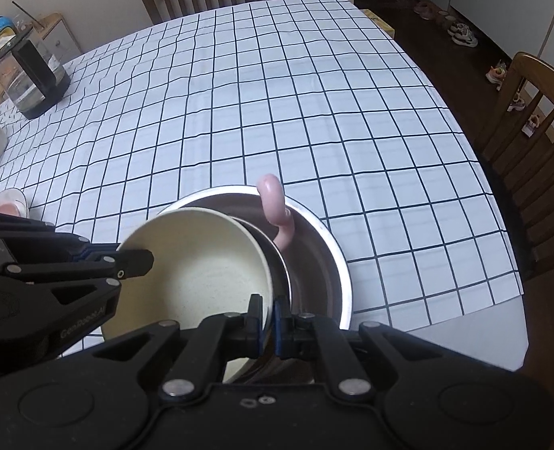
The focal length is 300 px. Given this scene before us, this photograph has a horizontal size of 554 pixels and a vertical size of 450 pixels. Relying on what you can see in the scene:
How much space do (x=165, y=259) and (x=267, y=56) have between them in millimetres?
376

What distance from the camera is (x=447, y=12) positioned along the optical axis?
1684mm

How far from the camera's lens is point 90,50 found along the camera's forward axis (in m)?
1.01

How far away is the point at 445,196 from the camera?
11.28 inches

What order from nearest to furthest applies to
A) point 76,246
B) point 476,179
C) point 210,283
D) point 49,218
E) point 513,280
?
1. point 76,246
2. point 210,283
3. point 513,280
4. point 476,179
5. point 49,218

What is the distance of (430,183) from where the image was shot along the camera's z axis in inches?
11.65

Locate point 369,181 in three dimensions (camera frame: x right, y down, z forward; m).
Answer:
(0.097, -0.046, 0.303)

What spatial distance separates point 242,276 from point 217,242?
2.6cm

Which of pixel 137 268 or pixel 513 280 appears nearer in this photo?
pixel 137 268

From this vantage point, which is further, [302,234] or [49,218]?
[49,218]

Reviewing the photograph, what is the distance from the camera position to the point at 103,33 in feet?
3.16

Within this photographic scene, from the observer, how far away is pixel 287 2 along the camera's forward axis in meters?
0.52

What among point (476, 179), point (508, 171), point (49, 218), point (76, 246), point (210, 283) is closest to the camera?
point (76, 246)

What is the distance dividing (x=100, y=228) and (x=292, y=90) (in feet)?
0.99

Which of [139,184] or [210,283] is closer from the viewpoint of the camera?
[210,283]

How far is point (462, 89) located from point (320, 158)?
1661mm

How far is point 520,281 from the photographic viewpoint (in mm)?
238

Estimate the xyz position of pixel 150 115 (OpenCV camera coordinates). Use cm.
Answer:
(-18.1, -16.0, 38.6)

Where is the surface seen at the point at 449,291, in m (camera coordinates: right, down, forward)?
(0.162, 0.061, 0.244)

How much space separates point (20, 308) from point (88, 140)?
39.9 centimetres

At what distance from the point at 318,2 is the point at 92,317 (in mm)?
683

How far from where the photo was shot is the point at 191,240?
0.606 feet

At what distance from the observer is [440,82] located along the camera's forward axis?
4.630 ft
